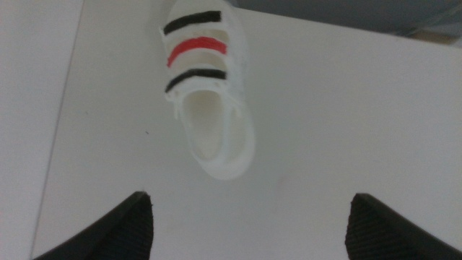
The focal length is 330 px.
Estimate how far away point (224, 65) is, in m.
0.21
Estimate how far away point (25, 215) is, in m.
0.28
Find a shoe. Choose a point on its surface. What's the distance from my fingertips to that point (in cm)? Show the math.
Where the fingertips would meet: pixel (248, 216), depth: about 11.9 cm
Shoe: pixel (208, 86), depth: about 19.9 cm
Ahead = object depth - fingertip depth = 19.9 - 11.9 = 8.0 cm
Right of the fingertips: about -2.0 cm
Down from the fingertips: about -5.8 cm
Straight-line distance = sqrt(ahead^2 + right^2 + down^2) = sqrt(8.0^2 + (-2.0)^2 + (-5.8)^2) = 10.1 cm
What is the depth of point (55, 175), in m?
0.29
